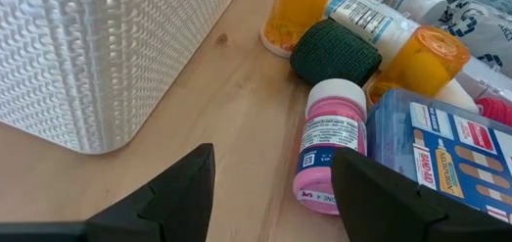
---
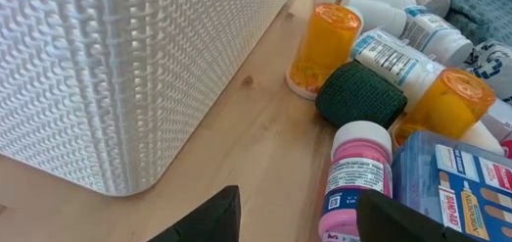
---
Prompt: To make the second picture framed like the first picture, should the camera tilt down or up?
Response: down

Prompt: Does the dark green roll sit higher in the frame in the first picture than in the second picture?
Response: yes

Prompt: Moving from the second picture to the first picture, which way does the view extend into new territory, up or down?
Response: down

